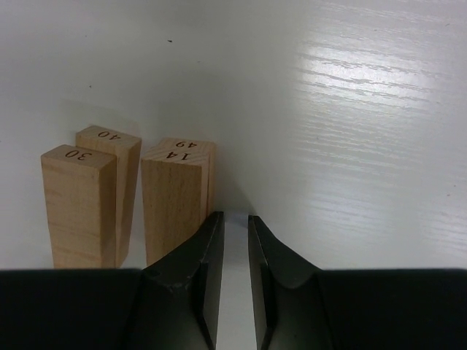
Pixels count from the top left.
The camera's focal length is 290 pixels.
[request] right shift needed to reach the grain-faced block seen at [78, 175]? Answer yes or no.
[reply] No.
